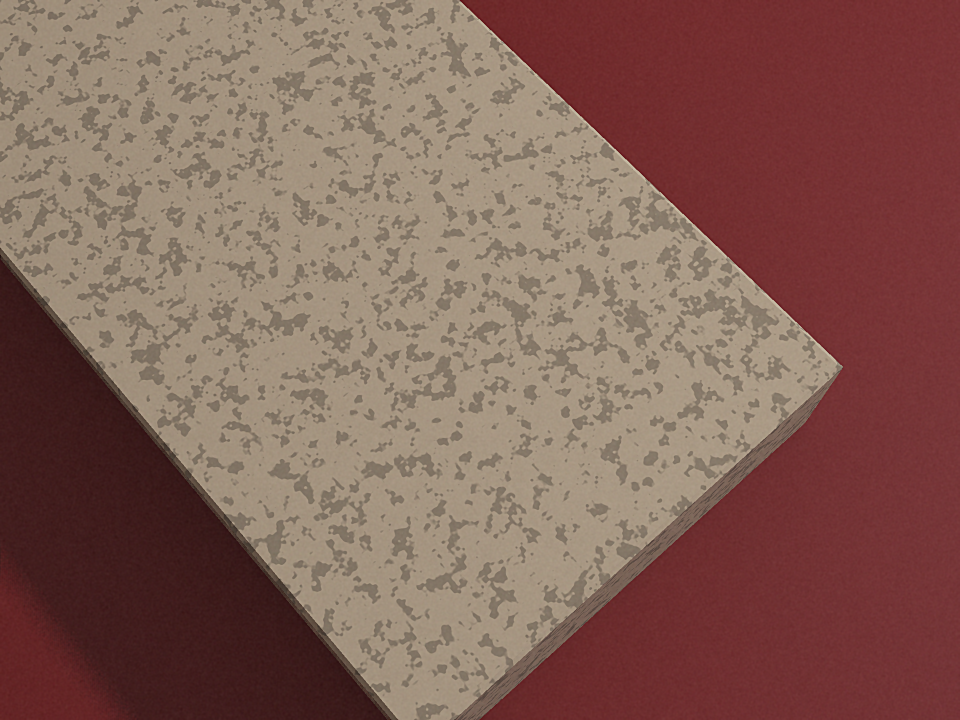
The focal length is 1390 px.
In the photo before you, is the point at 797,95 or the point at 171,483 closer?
the point at 171,483

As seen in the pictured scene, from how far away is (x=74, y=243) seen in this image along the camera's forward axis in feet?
0.83

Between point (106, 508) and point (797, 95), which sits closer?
point (106, 508)

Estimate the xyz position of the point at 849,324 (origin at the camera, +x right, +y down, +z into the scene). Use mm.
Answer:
(75, -7, 282)

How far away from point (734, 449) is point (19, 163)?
141 millimetres

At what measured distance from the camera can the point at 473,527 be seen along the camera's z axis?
0.766ft

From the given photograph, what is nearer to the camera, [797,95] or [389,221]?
[389,221]

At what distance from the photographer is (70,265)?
0.25 meters

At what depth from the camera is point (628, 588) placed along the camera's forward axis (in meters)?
0.26

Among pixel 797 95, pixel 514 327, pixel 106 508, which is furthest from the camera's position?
pixel 797 95

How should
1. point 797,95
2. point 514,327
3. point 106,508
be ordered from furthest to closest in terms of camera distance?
point 797,95 → point 106,508 → point 514,327

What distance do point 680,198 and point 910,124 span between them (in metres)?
0.05

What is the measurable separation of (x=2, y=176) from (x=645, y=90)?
134 millimetres

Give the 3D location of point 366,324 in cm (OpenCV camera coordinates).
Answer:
(-2.0, -0.6, 24.6)

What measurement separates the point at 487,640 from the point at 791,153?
5.13 inches

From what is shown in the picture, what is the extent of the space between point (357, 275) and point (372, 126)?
3.1 cm

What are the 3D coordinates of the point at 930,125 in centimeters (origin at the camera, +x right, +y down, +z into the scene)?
(9.6, -5.0, 29.7)

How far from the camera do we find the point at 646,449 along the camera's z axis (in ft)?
0.78

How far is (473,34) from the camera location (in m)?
0.27

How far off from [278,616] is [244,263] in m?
0.07

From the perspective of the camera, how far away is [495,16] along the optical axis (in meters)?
0.31

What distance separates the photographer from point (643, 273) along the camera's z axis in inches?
9.82

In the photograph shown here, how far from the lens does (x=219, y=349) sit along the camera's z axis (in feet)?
0.80
